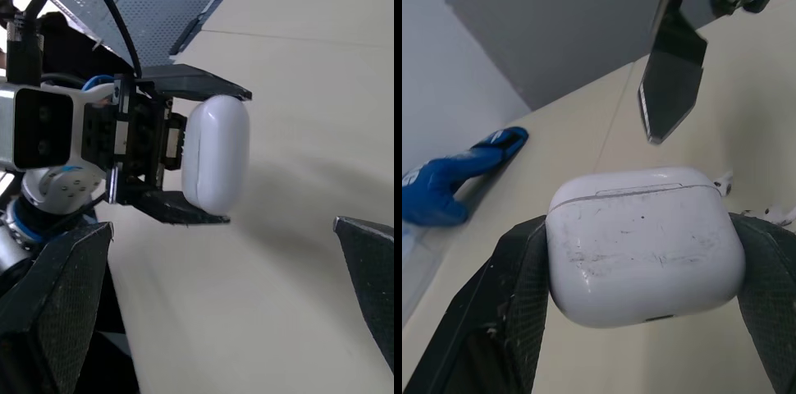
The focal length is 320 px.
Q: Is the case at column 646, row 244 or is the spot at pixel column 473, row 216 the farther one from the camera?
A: the spot at pixel column 473, row 216
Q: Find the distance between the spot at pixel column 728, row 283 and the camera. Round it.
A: 8 cm
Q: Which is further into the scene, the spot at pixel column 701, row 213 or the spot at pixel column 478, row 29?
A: the spot at pixel column 478, row 29
